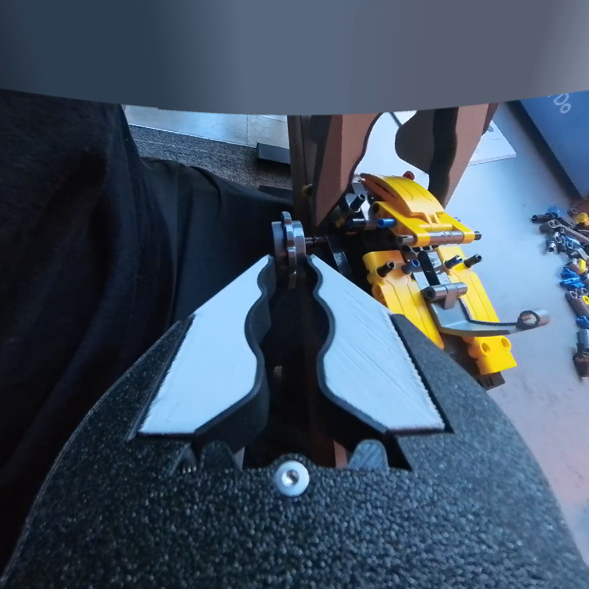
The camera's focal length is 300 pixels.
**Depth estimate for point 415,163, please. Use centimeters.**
It's roughly 20.7 cm from the lens.

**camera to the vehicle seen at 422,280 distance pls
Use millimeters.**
Roughly 154 mm from the viewpoint.

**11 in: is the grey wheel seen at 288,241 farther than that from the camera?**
No

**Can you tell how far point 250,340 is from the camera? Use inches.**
Estimated at 3.4 in.

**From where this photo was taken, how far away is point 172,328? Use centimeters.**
9.1 cm, roughly.

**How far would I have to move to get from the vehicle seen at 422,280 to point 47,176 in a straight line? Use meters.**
Approximately 0.169 m.

